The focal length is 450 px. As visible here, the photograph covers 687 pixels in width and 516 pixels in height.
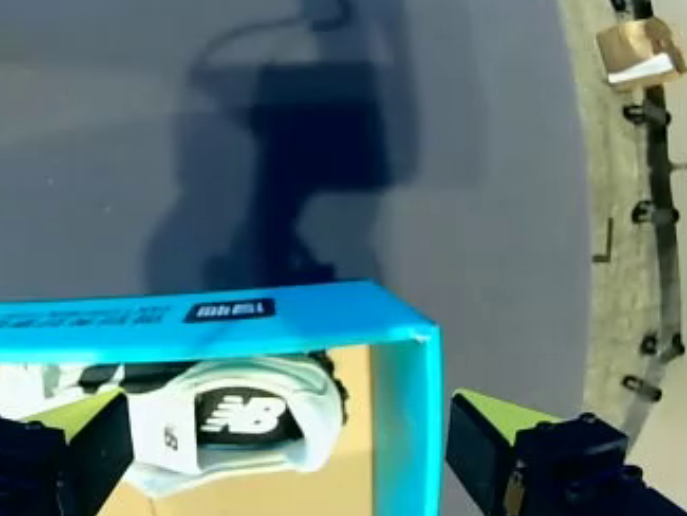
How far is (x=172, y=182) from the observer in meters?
0.330

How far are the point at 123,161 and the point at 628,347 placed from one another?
66.14 inches

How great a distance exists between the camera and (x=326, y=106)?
0.345 m

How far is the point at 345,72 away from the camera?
0.344 meters

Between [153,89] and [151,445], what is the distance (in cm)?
26.7

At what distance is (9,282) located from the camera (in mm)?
312

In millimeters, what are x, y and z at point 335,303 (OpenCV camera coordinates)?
(-5, 29, 286)

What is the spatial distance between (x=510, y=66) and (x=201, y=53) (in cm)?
27.7

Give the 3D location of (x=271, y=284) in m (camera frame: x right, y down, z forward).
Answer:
(-0.057, 0.021, 0.352)

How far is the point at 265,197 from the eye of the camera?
1.129ft

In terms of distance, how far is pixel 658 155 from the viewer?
131.5cm

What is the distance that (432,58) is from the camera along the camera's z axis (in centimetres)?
35.6

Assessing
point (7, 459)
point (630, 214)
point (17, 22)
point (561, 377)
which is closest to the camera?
point (7, 459)

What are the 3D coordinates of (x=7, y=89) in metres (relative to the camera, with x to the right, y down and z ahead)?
(-0.294, -0.146, 0.292)

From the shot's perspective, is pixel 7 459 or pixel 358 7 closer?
pixel 7 459

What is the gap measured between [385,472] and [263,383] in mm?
153

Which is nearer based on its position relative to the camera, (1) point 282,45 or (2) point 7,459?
(2) point 7,459

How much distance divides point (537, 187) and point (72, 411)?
0.401m

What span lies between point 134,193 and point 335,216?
16.3 centimetres

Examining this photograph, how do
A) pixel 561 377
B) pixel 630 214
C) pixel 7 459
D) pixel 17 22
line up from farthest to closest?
pixel 630 214 > pixel 561 377 > pixel 17 22 > pixel 7 459

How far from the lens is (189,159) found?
1.084ft

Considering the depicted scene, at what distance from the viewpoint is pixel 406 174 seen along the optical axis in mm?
362
